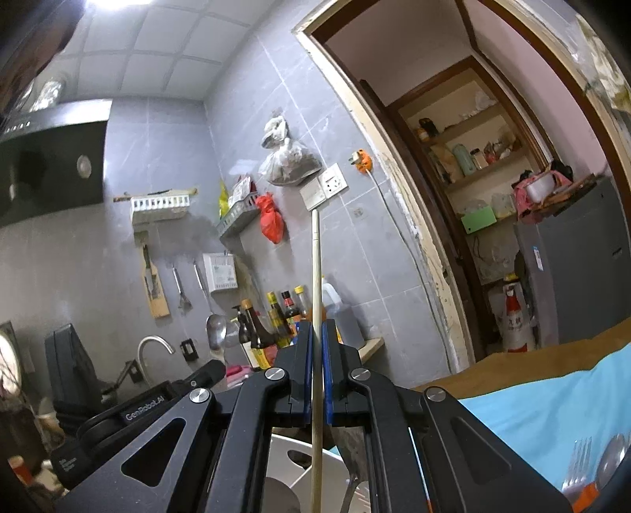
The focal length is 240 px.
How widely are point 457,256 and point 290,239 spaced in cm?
86.8

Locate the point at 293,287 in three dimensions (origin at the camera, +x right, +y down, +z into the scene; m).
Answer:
(-0.076, 0.092, 0.926)

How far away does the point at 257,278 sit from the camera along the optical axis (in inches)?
41.95

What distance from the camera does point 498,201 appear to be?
134.6cm

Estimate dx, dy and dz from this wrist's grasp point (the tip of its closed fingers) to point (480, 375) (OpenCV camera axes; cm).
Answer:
(23.5, 12.2, 12.8)

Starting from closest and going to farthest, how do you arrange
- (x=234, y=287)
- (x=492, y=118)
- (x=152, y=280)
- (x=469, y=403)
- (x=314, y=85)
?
(x=469, y=403) → (x=314, y=85) → (x=152, y=280) → (x=234, y=287) → (x=492, y=118)

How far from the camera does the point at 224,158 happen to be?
1097 mm

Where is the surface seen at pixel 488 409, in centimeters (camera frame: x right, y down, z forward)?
(19.8, 16.6, 18.3)

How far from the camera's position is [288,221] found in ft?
2.886

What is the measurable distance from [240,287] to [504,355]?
0.957m

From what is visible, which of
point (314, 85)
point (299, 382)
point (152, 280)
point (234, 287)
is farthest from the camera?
point (234, 287)

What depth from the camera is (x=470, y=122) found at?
4.310 ft

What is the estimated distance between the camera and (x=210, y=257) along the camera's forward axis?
2.999ft

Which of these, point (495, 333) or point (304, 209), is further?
point (495, 333)

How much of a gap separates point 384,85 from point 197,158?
164.5cm

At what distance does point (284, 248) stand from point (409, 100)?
1.637 metres

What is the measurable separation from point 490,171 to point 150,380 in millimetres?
2303

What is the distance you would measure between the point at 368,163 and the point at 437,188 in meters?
1.190

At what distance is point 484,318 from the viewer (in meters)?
1.456

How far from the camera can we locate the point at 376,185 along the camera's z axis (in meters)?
0.636

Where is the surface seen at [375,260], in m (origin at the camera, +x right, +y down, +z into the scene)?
(0.178, -0.008, 0.682)

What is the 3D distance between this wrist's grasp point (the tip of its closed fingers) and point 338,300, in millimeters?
581

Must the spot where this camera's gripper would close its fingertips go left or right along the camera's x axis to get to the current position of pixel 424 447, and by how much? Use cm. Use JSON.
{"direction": "right", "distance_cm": 3.2}

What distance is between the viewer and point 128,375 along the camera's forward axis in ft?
1.895

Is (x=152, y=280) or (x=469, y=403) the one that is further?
(x=152, y=280)

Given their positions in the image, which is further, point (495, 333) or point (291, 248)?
point (495, 333)

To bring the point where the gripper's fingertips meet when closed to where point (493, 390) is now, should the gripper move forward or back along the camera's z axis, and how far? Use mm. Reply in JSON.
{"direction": "forward", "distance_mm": 78}
